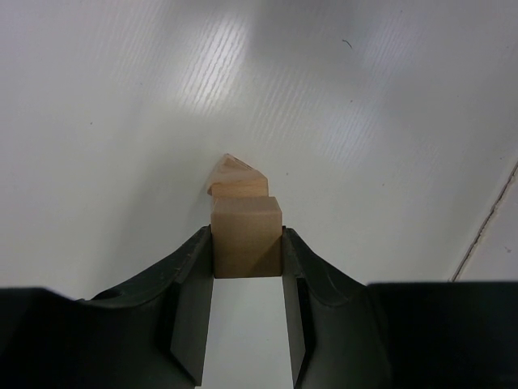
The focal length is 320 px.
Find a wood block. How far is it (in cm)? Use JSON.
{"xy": [247, 224], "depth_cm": 13.6}
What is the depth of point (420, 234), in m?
0.337
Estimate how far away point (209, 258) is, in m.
0.128
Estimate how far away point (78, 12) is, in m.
0.234
